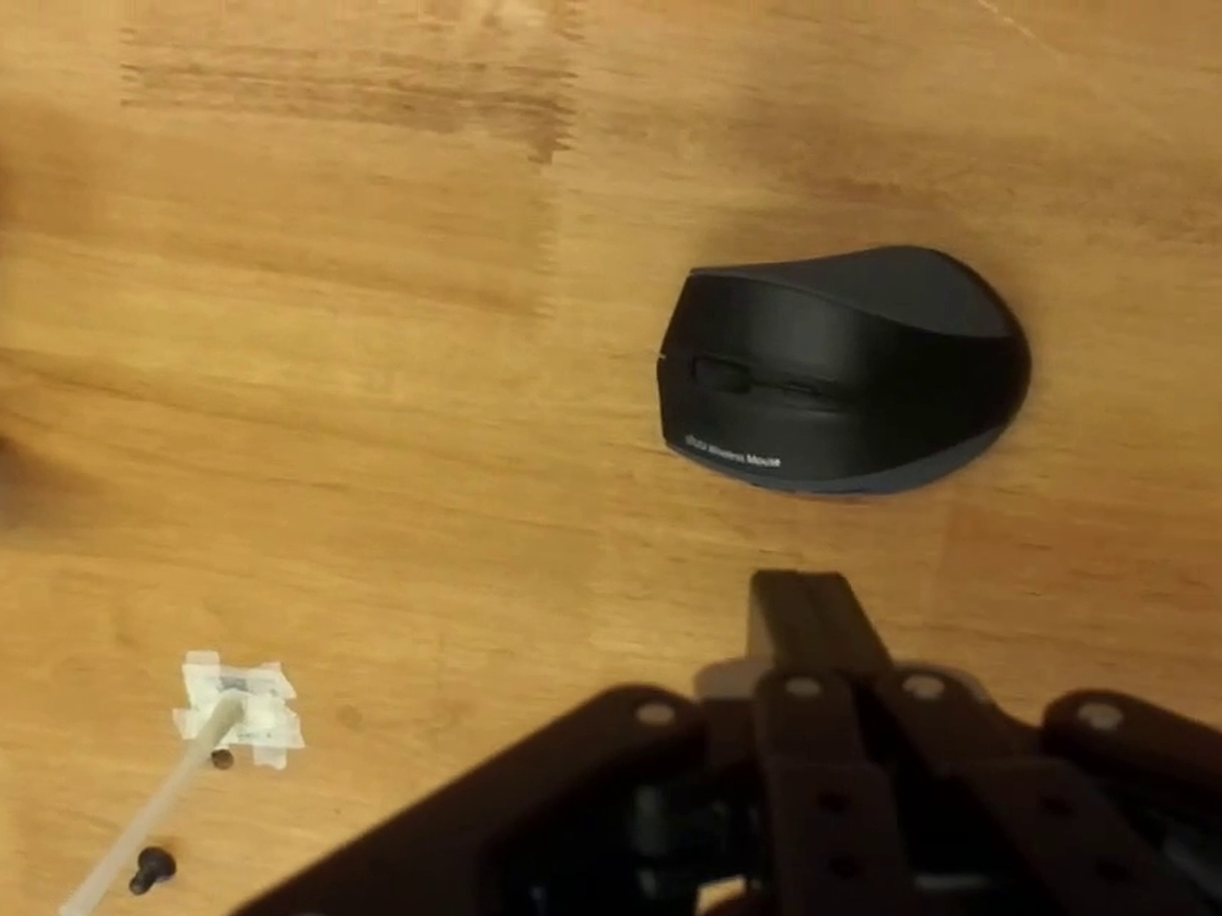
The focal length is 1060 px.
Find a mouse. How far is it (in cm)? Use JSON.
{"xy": [844, 365], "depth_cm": 28.0}
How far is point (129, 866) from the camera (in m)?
0.42
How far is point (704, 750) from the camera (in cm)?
12.3
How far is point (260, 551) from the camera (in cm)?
36.2
